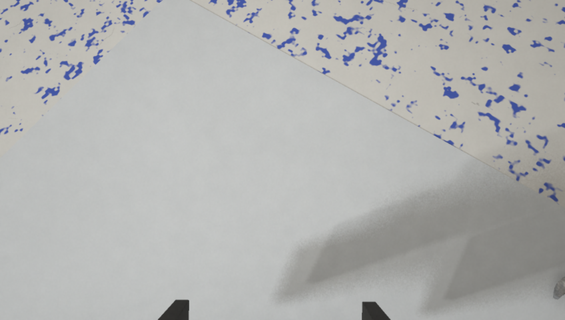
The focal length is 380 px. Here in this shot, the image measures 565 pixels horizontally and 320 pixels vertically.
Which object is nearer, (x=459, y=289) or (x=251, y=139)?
(x=459, y=289)

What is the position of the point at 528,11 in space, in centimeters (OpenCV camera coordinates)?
(15.4, -9.3, 24.1)

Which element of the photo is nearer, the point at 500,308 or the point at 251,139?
the point at 500,308

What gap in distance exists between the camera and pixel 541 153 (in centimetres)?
20.6

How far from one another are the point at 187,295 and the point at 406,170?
0.131 metres

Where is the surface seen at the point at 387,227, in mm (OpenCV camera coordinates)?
(54, 35, 196)

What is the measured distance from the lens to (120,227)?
20.7 centimetres

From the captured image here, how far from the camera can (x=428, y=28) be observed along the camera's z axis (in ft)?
0.792

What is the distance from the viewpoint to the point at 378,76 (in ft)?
0.758

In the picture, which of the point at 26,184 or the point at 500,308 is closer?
the point at 500,308

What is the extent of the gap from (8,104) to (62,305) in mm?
134

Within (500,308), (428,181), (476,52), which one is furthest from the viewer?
(476,52)

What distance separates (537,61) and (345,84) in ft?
0.374

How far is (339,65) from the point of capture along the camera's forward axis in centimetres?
23.6

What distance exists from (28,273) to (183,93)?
0.129 m

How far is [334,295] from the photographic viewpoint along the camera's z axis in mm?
186

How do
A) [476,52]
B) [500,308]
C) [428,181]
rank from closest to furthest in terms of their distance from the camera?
[500,308] → [428,181] → [476,52]

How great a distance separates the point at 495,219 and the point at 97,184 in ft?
0.703

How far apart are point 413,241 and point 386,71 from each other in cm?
10.2

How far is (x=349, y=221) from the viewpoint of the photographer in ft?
0.652

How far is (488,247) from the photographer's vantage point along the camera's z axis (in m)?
0.189

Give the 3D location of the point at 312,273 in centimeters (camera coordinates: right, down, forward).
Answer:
(1.5, 5.6, 19.0)

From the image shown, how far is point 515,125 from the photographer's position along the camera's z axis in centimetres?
21.3
